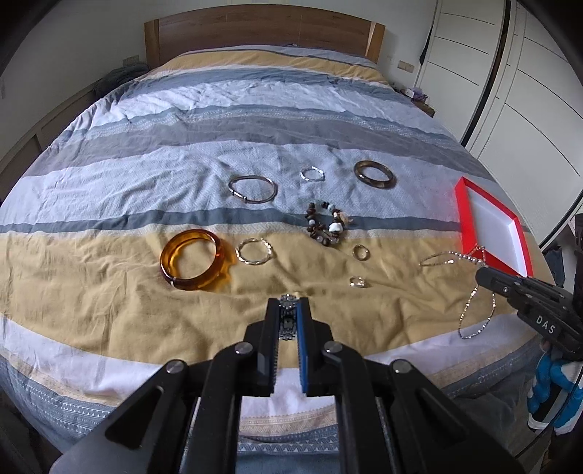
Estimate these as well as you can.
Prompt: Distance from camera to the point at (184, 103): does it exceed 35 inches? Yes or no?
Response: no

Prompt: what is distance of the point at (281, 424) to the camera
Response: about 14 centimetres

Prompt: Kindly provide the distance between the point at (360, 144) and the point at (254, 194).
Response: about 28 centimetres

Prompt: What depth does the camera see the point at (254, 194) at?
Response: about 31 centimetres

